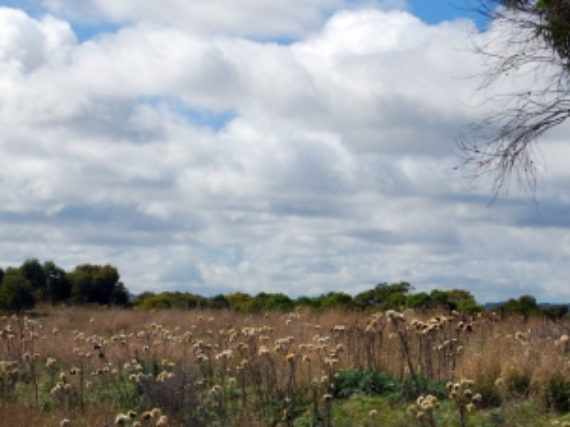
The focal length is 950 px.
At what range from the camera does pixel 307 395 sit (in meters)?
11.3

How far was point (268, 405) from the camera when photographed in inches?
428

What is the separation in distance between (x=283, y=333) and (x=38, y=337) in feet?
15.3

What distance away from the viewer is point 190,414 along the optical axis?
9404mm

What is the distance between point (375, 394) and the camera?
36.4 ft

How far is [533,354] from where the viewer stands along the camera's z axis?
37.1 ft

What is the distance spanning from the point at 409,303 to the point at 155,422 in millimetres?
17254

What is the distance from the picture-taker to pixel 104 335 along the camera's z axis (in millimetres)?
17056

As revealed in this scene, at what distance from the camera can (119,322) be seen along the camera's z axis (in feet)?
76.0

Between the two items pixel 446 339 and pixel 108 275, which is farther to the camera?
pixel 108 275

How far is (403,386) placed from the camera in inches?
434

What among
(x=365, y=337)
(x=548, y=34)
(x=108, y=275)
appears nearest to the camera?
(x=548, y=34)

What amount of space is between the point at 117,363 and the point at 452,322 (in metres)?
4.88

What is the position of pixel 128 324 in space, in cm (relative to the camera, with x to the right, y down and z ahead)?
(-374, 266, 2267)

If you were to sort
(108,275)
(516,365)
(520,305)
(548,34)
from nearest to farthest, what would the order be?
(548,34) → (516,365) → (520,305) → (108,275)

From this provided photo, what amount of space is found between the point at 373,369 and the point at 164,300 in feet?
73.4

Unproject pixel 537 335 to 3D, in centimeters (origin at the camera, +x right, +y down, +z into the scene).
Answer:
(351, 171, 1338)

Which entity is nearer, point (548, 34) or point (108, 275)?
point (548, 34)

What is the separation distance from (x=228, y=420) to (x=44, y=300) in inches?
1091

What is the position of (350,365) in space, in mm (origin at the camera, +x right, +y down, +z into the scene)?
(908, 2108, 13153)

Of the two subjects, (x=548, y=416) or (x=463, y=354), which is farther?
(x=463, y=354)

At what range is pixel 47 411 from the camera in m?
11.3

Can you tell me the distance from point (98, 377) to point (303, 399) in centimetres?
344
